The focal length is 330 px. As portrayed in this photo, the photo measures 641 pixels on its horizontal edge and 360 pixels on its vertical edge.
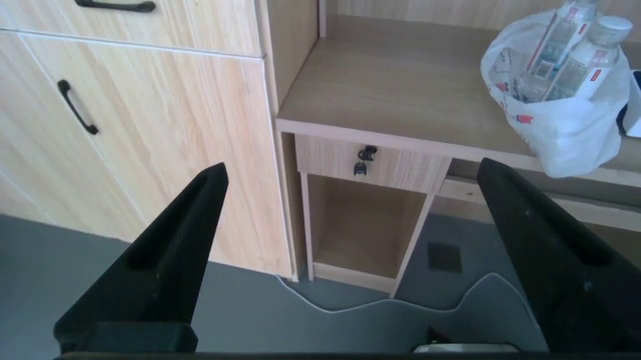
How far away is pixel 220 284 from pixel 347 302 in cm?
38.8

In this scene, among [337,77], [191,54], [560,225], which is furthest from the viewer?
[337,77]

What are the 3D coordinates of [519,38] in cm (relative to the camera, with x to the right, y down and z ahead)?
(35.6, -26.9, 58.0)

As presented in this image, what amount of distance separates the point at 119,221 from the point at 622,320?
43.20 inches

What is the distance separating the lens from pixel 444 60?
0.652 m

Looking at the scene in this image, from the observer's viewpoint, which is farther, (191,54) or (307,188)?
(307,188)

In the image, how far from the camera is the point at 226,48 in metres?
0.468

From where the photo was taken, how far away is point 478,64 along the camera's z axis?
0.644m

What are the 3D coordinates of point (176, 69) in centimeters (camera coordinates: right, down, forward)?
(-22.1, -18.8, 51.4)

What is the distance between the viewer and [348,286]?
99.8 cm

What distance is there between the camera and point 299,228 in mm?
838

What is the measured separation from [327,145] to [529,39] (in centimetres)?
40.4

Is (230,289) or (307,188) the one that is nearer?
(307,188)

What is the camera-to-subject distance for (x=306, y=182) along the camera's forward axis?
2.209ft

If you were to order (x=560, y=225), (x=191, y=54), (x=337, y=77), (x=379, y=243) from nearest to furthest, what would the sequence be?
(x=560, y=225) < (x=191, y=54) < (x=337, y=77) < (x=379, y=243)

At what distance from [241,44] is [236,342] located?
0.784 meters

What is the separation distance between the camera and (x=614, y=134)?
458 millimetres

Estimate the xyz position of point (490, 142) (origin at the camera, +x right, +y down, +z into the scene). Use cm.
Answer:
(26.4, -7.3, 50.5)

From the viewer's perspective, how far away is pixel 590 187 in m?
0.547

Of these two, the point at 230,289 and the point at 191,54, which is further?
the point at 230,289

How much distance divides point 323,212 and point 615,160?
2.022ft

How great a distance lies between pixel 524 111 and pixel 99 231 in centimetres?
117.5

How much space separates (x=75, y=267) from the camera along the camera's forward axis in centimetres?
108.5
